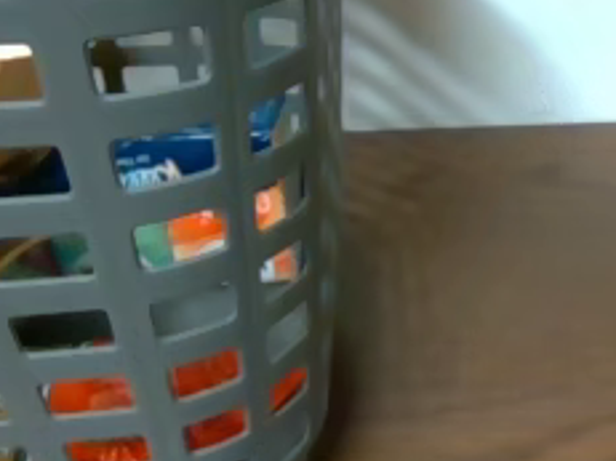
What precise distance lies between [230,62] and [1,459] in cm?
14.5

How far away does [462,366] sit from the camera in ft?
1.272

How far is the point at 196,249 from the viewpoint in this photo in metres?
0.235

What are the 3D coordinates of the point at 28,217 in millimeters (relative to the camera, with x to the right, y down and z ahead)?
(-60, -2, 213)

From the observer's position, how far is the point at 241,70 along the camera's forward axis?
0.204 meters

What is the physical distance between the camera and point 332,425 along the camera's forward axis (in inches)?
14.38

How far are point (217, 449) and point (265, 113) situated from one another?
0.334ft

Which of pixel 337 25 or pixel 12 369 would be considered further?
pixel 337 25

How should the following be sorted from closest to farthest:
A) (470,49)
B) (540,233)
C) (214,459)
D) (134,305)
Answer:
(134,305) → (214,459) → (540,233) → (470,49)

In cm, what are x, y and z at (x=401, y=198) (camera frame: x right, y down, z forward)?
(5.9, -1.9, 53.6)

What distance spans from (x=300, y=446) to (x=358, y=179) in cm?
28.9

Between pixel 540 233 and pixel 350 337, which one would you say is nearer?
pixel 350 337

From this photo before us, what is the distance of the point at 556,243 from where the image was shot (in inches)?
18.48

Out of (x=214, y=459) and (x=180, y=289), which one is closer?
(x=180, y=289)

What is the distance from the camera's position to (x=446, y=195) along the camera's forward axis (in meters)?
0.534

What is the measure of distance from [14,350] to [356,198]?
1.069 ft

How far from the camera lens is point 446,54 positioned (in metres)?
0.598

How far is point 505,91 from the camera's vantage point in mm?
606

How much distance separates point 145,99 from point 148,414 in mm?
95

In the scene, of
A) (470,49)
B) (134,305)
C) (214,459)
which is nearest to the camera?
(134,305)

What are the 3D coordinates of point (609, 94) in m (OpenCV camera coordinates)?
(0.215, -0.099, 0.598)

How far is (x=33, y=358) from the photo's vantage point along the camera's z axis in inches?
9.37

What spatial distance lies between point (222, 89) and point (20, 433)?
0.384ft
